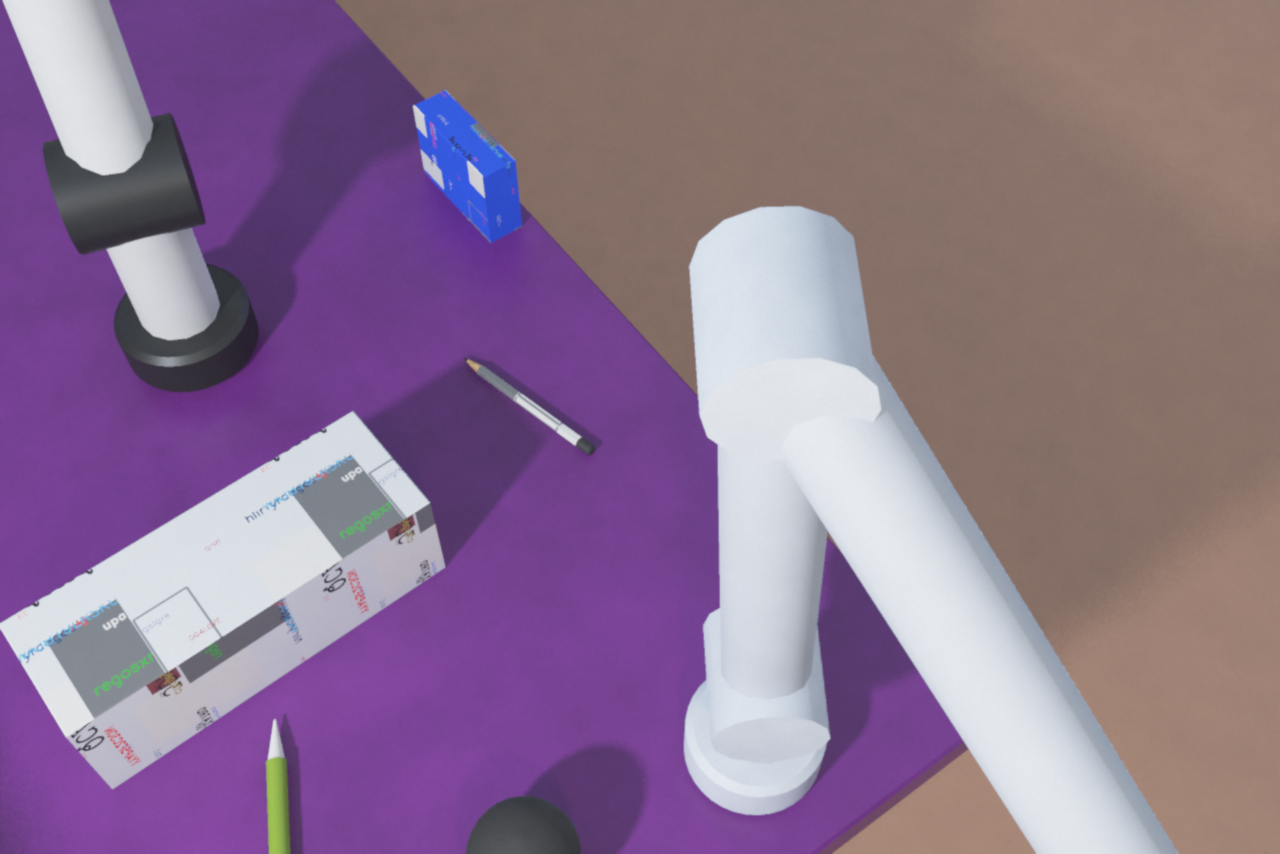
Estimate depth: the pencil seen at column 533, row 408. 86.3 cm
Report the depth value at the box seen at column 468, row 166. 90.6 cm
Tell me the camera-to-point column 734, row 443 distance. 44.5 cm
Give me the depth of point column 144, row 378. 87.2 cm
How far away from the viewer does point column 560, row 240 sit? 208.2 cm
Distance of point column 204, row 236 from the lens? 95.2 cm
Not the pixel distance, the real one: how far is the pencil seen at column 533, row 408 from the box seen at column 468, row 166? 17.0 cm
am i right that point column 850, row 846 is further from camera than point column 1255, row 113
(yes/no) no
